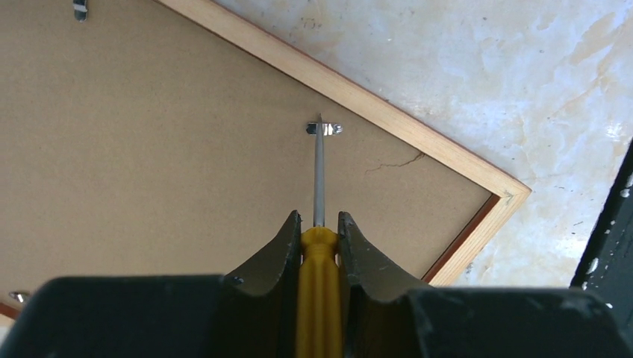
does the spot at pixel (x=385, y=62) sit further than 10 centimetres away from the lens
(yes/no)
yes
Give me the range from the camera to the spot at pixel (x=373, y=228). Answer in a sentence.
The distance from the camera to the spot at pixel (x=373, y=228) is 23.2 centimetres.
What's the distance from my viewpoint to the spot at pixel (x=225, y=217)? Answer in a sentence.
The camera sees the spot at pixel (x=225, y=217) at a depth of 23.9 centimetres.
I want to know how far the spot at pixel (x=162, y=89) is from the camera. Answer in a sentence.
The range from the camera to the spot at pixel (x=162, y=89) is 21.0 centimetres.
